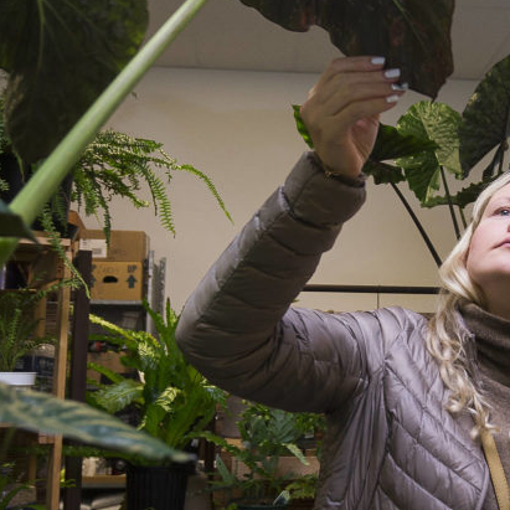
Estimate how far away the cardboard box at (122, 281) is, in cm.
471.1
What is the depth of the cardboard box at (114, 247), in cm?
482.4
